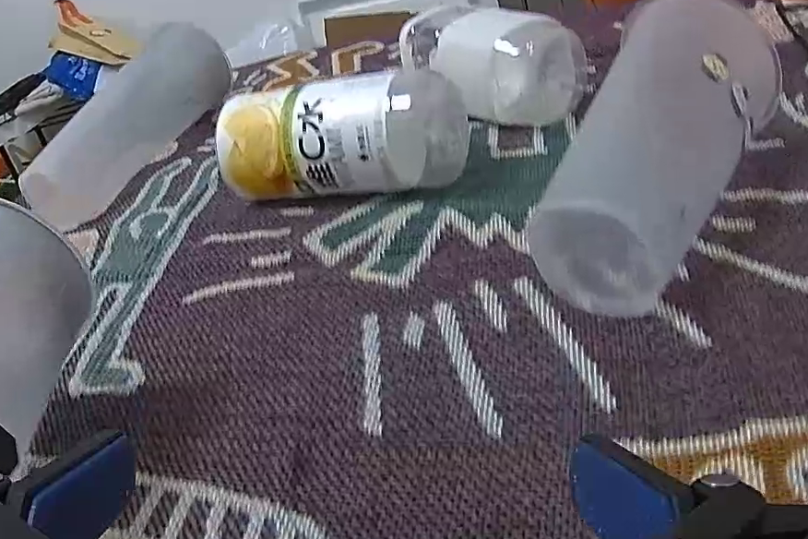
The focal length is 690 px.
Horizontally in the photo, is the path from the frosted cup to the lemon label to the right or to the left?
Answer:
left
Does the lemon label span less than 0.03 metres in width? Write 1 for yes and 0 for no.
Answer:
0
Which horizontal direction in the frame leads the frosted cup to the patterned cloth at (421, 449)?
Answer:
left
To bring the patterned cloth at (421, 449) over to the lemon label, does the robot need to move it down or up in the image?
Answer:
up
